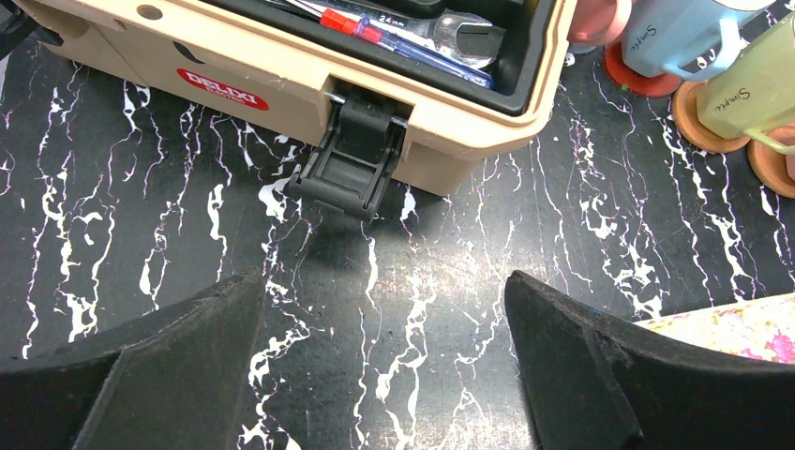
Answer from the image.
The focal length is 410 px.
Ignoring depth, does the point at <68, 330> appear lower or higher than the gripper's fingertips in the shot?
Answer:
In the shot, the point at <68, 330> appears lower than the gripper's fingertips.
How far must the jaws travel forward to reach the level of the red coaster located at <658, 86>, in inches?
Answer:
Estimated 12.3 inches.
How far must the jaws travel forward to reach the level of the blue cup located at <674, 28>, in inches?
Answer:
Estimated 11.3 inches.
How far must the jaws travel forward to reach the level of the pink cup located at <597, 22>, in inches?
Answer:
Estimated 11.8 inches.
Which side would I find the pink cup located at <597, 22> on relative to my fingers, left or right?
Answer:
I'd say right.
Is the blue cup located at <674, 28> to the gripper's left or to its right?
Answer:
Pretty sure it's right.
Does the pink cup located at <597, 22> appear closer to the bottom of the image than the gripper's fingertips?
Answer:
No.
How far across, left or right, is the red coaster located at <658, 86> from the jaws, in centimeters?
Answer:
Looks like 29.1 centimeters to the right.
